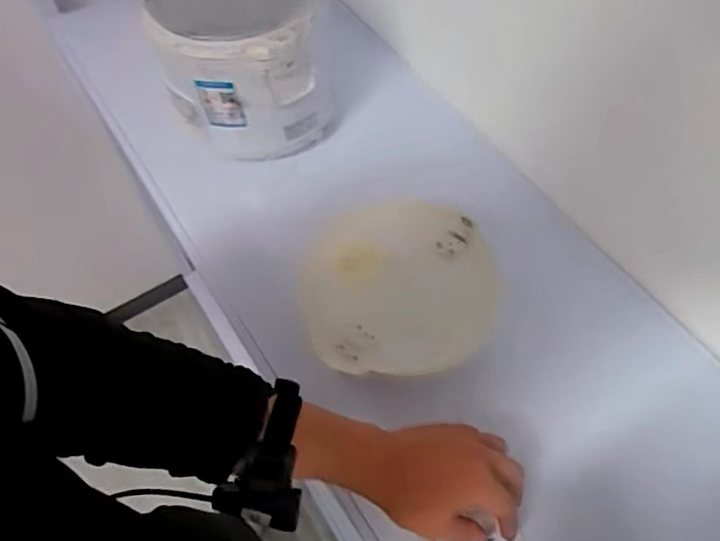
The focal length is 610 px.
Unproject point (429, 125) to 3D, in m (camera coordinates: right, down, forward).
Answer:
(0.097, -0.203, 0.854)

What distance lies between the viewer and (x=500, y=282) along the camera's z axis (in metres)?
0.668

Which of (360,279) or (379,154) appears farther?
(379,154)

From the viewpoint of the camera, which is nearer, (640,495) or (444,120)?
(640,495)

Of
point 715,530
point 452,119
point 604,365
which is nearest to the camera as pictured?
point 715,530

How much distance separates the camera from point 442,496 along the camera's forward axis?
480 mm

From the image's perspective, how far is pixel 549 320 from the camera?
647 millimetres

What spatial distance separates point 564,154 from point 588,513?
43.2 cm

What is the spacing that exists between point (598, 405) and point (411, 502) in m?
0.244

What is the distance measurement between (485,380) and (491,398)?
1.9 centimetres

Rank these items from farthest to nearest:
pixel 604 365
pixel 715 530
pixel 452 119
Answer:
pixel 452 119
pixel 604 365
pixel 715 530

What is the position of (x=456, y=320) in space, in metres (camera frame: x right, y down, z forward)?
(0.105, 0.054, 0.660)

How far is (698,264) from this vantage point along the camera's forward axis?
0.662 meters

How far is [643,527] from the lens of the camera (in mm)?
566

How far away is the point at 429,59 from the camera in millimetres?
949

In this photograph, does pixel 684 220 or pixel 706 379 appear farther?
pixel 684 220

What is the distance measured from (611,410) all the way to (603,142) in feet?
1.049

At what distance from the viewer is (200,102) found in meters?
0.720

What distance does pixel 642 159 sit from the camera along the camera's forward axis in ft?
2.276

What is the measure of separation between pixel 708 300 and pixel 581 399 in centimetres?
19.0

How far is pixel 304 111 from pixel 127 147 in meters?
0.307

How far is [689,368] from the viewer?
60.1 centimetres

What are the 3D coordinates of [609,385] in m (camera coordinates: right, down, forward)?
(0.252, 0.116, 0.613)
